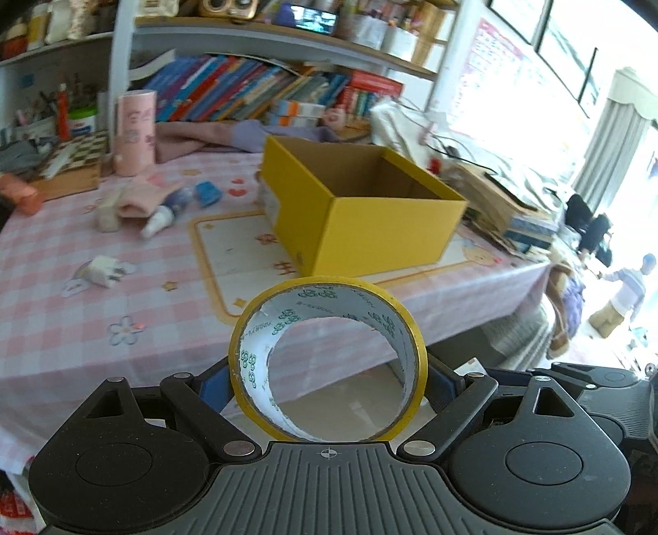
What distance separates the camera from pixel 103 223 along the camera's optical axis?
0.331 metres

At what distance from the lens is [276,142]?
15.37 inches

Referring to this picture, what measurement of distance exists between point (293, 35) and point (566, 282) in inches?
58.41

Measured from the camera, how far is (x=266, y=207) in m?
0.449

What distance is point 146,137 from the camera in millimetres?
446

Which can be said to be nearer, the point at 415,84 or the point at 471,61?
the point at 415,84

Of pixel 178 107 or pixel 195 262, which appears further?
pixel 178 107

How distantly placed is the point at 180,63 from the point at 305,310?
781 mm

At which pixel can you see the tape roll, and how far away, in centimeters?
(328, 362), 39.4 centimeters

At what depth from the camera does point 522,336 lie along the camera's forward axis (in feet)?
2.699

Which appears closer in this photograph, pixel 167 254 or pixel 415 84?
pixel 167 254

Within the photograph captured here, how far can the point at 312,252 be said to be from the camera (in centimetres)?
34.3

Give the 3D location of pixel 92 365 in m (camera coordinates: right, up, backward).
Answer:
(-0.218, -0.074, -0.211)

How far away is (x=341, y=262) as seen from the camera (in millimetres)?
363

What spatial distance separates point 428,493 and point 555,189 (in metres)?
2.823

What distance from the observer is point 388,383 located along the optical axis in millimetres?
1174

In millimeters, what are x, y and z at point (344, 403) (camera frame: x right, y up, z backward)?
(47, -435, -1058)

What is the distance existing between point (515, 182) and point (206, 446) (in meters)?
1.916
